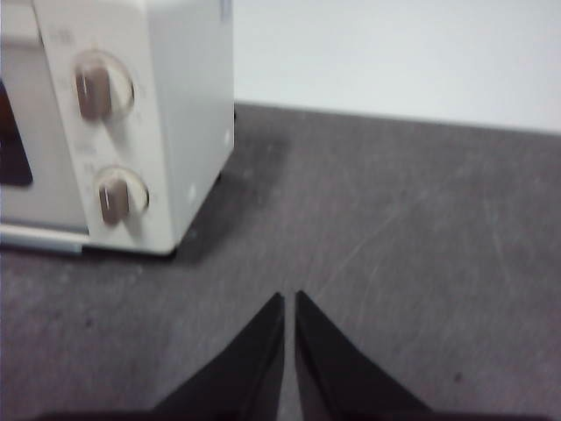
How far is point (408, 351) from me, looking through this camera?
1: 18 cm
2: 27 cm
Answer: 2
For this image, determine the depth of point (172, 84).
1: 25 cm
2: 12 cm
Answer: 1
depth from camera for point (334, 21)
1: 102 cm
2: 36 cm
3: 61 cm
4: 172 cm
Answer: 3
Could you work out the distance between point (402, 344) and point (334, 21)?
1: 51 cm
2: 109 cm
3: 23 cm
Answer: 1
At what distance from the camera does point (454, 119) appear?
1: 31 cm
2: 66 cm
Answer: 2
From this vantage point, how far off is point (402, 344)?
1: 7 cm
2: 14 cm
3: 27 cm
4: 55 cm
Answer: 3
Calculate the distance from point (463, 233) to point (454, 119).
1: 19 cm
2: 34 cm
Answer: 2
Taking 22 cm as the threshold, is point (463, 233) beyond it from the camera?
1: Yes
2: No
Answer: 1
